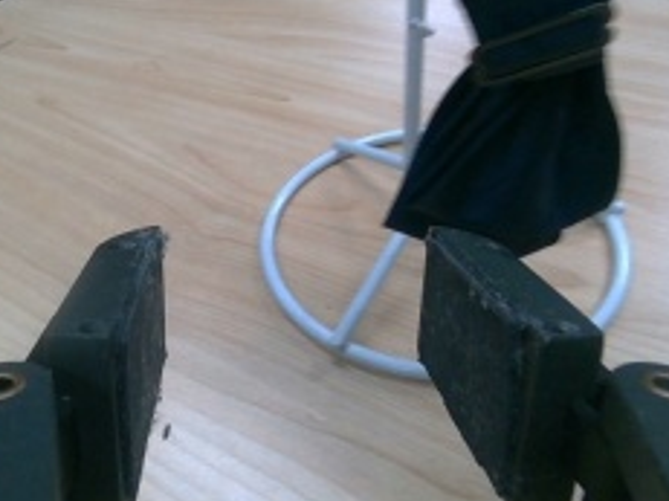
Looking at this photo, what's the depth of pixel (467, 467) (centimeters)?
That's 18.8cm.
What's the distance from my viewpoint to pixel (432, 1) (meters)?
Estimated at 0.403m.
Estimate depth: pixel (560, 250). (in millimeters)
Pixel (560, 250) sits about 247mm away.
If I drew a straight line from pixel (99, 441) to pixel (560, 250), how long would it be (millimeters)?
About 209mm, straight-line.
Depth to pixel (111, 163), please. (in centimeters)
Its depth is about 30.4cm.
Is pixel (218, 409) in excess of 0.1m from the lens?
Yes.
